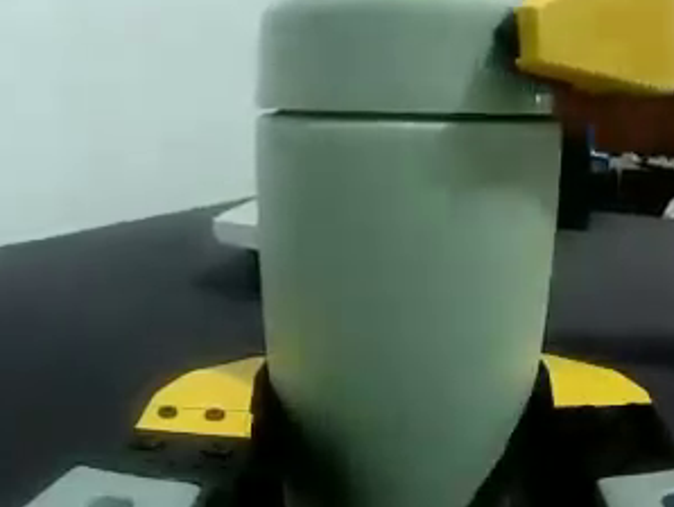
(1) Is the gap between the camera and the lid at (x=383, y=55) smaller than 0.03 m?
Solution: No
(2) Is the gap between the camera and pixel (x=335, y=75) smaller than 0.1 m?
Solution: Yes
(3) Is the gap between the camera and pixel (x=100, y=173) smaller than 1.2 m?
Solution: Yes
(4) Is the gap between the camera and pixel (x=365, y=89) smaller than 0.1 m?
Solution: Yes
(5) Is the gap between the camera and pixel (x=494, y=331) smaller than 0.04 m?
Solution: No
